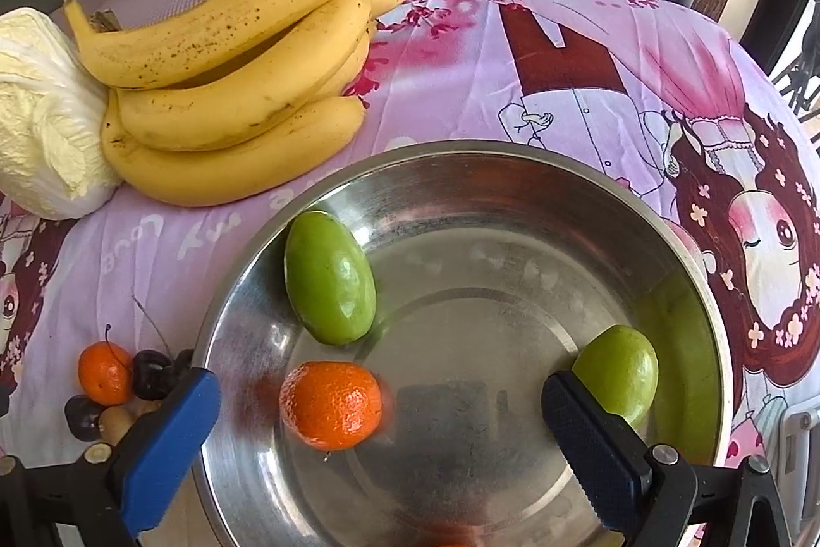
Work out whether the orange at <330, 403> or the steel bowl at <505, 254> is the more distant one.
steel bowl
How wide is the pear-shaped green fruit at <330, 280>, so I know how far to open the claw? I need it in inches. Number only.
1.4
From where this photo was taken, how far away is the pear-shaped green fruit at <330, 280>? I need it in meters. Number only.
0.152
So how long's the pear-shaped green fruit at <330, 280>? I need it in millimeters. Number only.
58
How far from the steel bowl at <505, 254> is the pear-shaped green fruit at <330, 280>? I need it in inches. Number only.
3.4
